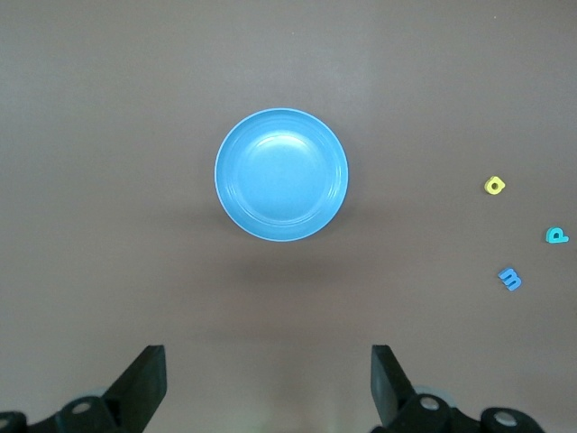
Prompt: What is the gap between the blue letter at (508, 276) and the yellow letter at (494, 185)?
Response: approximately 0.129 m

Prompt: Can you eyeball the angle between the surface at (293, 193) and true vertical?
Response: approximately 87°

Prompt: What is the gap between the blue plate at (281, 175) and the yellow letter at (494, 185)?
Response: approximately 0.218 m

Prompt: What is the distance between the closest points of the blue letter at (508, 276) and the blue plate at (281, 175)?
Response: approximately 0.296 m

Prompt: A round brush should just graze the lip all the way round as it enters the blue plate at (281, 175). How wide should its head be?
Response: approximately 0.185 m

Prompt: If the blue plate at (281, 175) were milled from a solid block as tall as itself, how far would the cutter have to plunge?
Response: approximately 0.019 m

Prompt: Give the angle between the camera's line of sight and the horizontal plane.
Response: approximately 77°

